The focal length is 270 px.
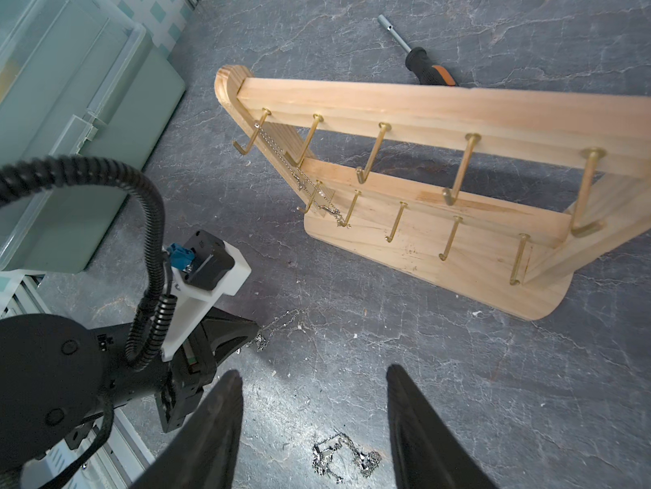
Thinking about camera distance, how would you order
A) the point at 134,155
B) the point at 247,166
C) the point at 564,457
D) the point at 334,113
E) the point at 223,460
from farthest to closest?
1. the point at 134,155
2. the point at 247,166
3. the point at 564,457
4. the point at 334,113
5. the point at 223,460

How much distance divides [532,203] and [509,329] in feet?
0.371

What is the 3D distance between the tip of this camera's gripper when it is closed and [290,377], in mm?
224

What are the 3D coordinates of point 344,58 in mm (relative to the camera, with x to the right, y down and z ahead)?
(27, -259, 405)

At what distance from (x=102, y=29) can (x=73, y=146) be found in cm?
17.9

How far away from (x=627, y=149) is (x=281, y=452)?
328 mm

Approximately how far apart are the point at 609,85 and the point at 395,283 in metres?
0.272

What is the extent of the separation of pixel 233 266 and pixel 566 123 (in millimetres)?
202

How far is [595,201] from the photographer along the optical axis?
14.3 centimetres

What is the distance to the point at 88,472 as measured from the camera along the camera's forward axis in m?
0.354

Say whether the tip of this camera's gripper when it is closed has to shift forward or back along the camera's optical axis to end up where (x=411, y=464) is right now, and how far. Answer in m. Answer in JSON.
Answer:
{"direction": "back", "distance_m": 0.026}

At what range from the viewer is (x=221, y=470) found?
0.069 metres

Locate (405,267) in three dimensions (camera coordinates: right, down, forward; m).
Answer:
(0.080, 0.022, 0.285)

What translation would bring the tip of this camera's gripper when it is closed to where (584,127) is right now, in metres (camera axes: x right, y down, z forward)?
(0.102, -0.089, 0.011)

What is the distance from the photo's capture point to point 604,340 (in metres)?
0.225

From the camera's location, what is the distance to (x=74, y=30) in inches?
14.95

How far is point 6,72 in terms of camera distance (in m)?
0.346

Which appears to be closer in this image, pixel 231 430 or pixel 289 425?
pixel 231 430

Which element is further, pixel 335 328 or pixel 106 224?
pixel 106 224

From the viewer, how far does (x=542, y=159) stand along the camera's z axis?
126mm

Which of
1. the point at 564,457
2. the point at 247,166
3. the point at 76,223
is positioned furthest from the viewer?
the point at 76,223

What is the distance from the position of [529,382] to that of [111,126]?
633mm

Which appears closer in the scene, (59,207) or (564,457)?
(564,457)

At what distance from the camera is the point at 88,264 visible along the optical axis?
491 mm

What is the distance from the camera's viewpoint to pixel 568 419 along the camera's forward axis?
0.219m

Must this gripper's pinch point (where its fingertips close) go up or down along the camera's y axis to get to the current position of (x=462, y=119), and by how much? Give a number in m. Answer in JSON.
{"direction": "up", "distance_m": 0.100}

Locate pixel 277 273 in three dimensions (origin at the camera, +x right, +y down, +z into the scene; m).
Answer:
(-0.061, 0.033, 0.342)
